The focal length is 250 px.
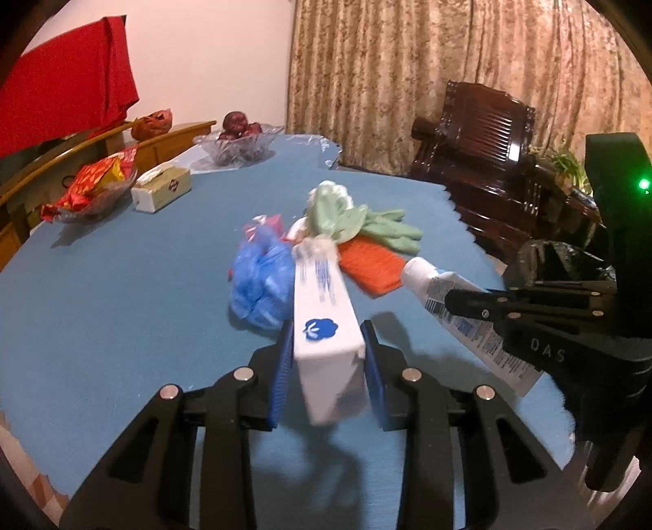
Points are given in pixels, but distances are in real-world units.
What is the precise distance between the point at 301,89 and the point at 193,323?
2.627 m

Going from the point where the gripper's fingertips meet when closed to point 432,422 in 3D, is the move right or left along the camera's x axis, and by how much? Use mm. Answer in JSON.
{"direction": "right", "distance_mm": 29}

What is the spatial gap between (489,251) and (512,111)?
1109 millimetres

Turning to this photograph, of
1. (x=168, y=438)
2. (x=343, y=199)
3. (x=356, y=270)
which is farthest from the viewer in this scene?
(x=343, y=199)

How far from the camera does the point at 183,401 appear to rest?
0.063 meters

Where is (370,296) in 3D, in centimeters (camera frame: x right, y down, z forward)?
(4.5, 3.1, 26.4)

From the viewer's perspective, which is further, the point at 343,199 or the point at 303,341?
the point at 343,199

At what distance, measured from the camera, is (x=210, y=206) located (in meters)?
0.423

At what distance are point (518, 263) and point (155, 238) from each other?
0.560 m

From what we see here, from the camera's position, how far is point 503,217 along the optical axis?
3.560ft

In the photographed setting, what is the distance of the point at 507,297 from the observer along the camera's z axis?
0.125 meters

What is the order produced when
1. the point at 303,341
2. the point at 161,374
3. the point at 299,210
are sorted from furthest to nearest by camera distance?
the point at 299,210 > the point at 161,374 > the point at 303,341

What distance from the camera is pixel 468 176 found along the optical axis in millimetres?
1233

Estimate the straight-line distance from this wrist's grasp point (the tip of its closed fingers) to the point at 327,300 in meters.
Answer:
0.017

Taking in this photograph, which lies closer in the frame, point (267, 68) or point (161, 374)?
point (161, 374)

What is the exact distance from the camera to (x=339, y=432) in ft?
0.505

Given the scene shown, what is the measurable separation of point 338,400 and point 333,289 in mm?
64

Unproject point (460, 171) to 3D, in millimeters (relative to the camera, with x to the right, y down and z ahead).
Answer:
(803, -581, 1291)

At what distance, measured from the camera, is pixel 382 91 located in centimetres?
176.6

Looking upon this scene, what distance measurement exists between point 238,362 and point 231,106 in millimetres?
2179

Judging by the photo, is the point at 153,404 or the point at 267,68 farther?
the point at 267,68

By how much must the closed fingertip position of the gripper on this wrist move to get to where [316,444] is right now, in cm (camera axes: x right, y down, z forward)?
(-0.8, 9.0, 1.5)

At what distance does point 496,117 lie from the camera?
4.152ft

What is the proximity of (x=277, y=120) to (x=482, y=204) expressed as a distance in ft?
6.885

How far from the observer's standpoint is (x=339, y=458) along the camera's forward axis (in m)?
0.137

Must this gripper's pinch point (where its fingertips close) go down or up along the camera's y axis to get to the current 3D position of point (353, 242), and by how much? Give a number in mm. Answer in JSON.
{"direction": "up", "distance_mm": 66}

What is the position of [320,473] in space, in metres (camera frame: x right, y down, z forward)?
(-0.005, 0.140, 0.128)
